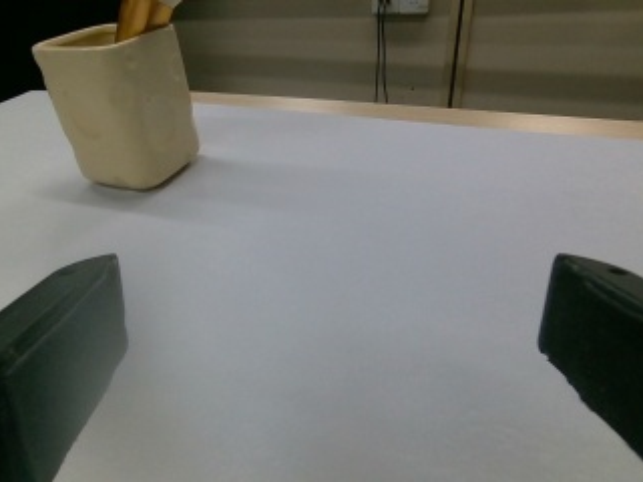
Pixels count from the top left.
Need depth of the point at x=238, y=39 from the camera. approx. 1549 mm
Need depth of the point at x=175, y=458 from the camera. approx. 161 mm
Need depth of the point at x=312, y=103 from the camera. approx. 540 mm
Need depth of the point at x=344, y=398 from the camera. approx. 179 mm
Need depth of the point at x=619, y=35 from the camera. approx. 1199 mm
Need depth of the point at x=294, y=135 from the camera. approx. 404 mm
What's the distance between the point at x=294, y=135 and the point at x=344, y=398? approx. 280 mm
